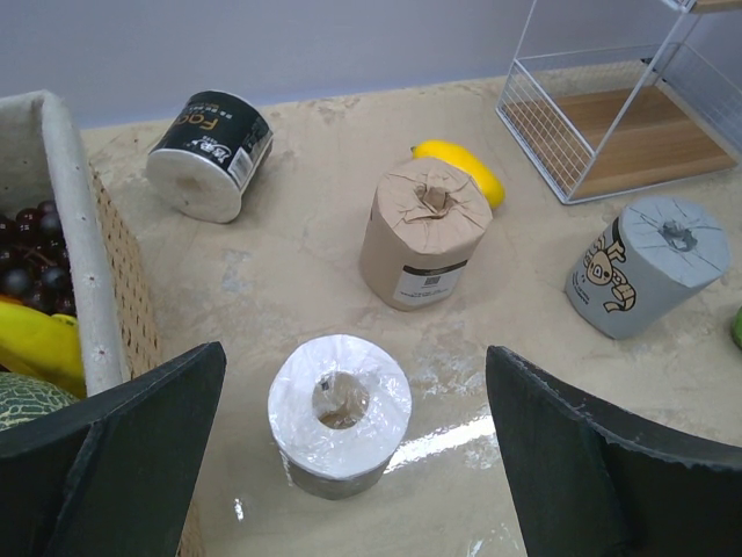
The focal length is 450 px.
Which is nearer to bumping into the bottom border of the picture: the tan roll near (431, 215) or the green fruit near (29, 399)?
The green fruit.
If the photo were read like a map with north at the top, which of the green fruit near (29, 399) or the yellow fruit near (462, 157) would be further south?
The green fruit.
Shove the green fruit near (29, 399) away from the tan roll: does it go left or right in this picture?
Left.
Would a robot that believes the green fruit near (29, 399) is further left than the tan roll in this view be mistaken?
No.
Should the photographer's focus distance for the yellow fruit near (462, 157) be set nearer or farther compared with that for the green fruit near (29, 399)?
Farther.
